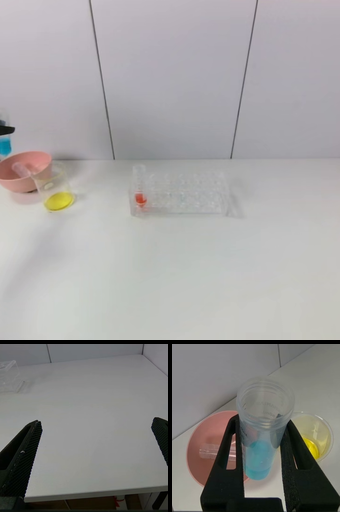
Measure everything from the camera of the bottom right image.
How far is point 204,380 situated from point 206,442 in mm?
131

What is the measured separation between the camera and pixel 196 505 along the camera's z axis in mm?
338

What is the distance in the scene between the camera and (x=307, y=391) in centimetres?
39.0

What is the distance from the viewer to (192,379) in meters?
0.309

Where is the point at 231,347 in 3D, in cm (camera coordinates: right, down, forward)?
(-4.9, -15.5, 30.2)

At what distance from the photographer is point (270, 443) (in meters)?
0.112

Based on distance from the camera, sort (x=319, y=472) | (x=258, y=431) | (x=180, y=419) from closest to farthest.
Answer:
1. (x=319, y=472)
2. (x=258, y=431)
3. (x=180, y=419)

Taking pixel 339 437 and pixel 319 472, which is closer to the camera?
pixel 319 472

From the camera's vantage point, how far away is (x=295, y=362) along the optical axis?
16.92 inches

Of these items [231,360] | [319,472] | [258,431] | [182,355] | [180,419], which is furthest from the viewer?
[180,419]

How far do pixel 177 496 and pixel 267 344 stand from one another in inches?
15.51

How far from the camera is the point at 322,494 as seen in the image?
6.8 centimetres

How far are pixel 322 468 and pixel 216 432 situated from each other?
0.227 m

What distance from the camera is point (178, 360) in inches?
10.36

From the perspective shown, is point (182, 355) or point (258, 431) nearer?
point (258, 431)

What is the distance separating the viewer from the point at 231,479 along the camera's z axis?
0.074 meters

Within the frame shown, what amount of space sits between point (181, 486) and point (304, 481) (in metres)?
0.362

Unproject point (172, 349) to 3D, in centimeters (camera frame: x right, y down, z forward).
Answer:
(-13.4, -12.6, 24.5)

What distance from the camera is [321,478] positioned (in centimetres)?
7.5

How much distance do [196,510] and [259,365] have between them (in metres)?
0.358

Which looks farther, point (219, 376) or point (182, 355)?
point (219, 376)

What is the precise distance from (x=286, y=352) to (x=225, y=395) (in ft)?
0.607

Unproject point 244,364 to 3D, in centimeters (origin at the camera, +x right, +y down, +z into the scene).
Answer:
(-2.7, -14.2, 35.5)
